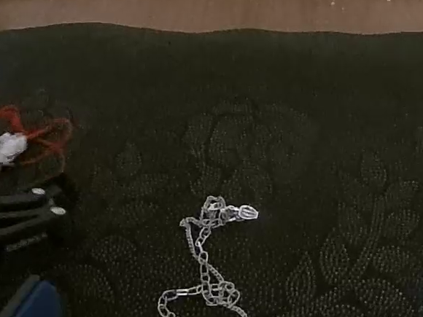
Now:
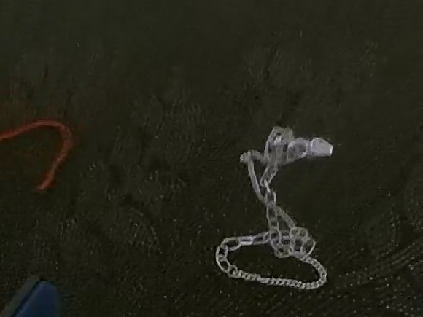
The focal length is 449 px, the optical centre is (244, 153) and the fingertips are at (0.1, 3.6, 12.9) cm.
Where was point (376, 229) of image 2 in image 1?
[294, 282]
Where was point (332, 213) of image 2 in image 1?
[255, 269]
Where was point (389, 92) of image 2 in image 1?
[314, 160]
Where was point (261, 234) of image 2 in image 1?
[195, 287]
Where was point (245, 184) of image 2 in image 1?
[183, 245]
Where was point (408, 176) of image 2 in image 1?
[326, 236]
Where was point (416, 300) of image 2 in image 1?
out of view
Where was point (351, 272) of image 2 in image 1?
out of view
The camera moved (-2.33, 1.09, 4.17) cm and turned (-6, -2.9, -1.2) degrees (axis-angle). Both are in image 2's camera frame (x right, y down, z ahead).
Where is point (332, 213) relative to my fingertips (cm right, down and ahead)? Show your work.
In image 1: (255, 269)
Lens distortion: small
With the camera's turn undone = (255, 269) rotated by (6, 2.9, 1.2) degrees = (275, 221)
Parallax in x = 275 - 332 = -57 px
Pixels from centre = 275 - 244 = 31 px
Depth = (focal length * move right - pixels from centre * move ahead) / parallax = (449 * (-2.33) - 31 * 4.17) / (-57) = (-1046.17 - 129.27) / (-57) = -1175.44 / (-57) = 20.6 cm
Right of the camera = (x - centre x) * depth / focal length = (332 - 244) * 20.6 / 449 = 4.0 cm
Down from the camera = (y - centre y) * depth / focal length = (213 - 153) * 20.6 / 449 = 2.8 cm
Offset = (right, down, depth) - fingertips = (4.0, 2.8, 20.6) - (0.1, 3.6, 12.9) = (3.9, -0.8, 7.7) cm
Would closing now pinch that exact spot? no
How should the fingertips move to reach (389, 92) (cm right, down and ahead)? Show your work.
In image 1: (314, 160)
Lens distortion: too large to triangulate
Depth by eye ~ 25.3 cm
Right of the camera ~ 8.6 cm
Down from the camera ~ -3.6 cm
Offset = (right, down, depth) - fingertips = (8.6, -3.6, 25.3) - (0.1, 3.6, 12.9) = (8.5, -7.2, 12.4) cm
Would closing now pinch that exact spot? no
